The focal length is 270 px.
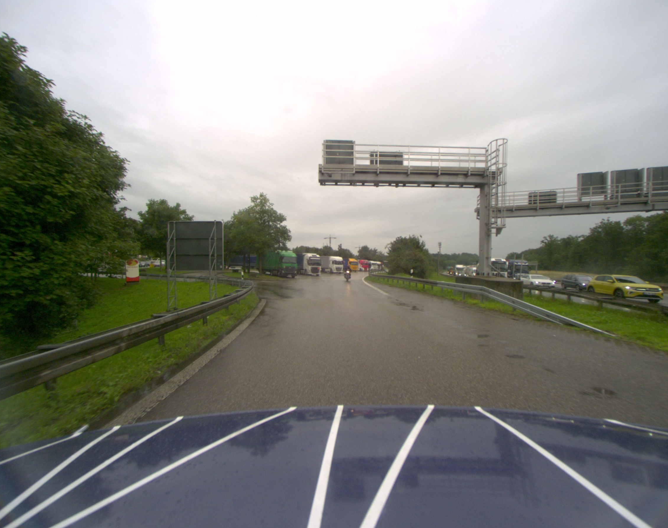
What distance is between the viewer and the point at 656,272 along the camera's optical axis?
74.1m

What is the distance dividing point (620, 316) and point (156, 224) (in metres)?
49.8

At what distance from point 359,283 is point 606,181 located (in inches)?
764

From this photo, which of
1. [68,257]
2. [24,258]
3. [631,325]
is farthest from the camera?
[631,325]

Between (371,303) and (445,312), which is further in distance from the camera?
(371,303)

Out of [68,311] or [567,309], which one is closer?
[68,311]

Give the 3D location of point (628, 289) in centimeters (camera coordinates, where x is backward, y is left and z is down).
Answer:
(-1504, -1715, 148)

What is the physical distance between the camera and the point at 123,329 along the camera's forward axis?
48.8ft

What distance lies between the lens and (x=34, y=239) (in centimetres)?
454

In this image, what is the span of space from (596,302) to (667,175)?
16.0 m

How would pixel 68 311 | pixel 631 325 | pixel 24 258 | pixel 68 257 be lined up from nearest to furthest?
pixel 24 258 < pixel 68 257 < pixel 68 311 < pixel 631 325

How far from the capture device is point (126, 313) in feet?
61.3

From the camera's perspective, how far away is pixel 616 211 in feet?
56.8

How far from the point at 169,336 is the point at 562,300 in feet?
54.3

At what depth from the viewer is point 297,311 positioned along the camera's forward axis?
10.4 metres

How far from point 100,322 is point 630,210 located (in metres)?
35.5

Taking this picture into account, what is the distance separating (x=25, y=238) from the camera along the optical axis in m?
4.45

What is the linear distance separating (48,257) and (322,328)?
5.65m

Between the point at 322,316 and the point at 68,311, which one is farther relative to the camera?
the point at 322,316

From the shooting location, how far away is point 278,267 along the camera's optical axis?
1581 inches

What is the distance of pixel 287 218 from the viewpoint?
1409 inches

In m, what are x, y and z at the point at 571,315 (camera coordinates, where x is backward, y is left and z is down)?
(-8.45, -7.75, 1.67)

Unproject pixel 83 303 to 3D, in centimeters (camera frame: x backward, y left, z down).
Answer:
(-662, 603, 96)
